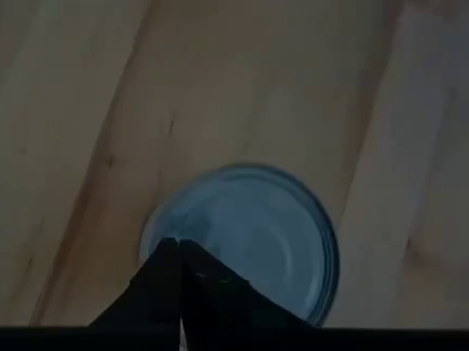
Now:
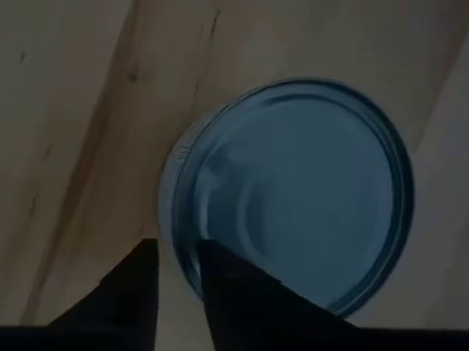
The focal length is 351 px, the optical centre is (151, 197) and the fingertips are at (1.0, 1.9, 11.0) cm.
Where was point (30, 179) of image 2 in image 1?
[28, 243]
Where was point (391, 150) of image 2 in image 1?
[319, 219]
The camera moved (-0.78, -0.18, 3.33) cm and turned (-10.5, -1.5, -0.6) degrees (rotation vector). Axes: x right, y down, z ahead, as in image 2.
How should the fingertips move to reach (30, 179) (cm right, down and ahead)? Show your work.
In image 1: (28, 243)
Lens distortion: small
With the camera's turn undone = (28, 243) rotated by (10.5, 1.5, 0.6) degrees = (39, 177)
Shift in x = 39 - 30 = 9 px, too small to triangulate
Depth by eye ≈ 12.4 cm
Right of the camera = (x - centre x) × depth / focal length = (30 - 151) × 12.4 / 351 = -4.3 cm
Down from the camera = (y - centre y) × depth / focal length = (179 - 197) × 12.4 / 351 = -0.6 cm
Offset = (right, down, depth) - fingertips = (-4.3, -0.6, 12.4) - (1.0, 1.9, 11.0) = (-5.3, -2.5, 1.4) cm
Would closing now pinch that exact spot? no
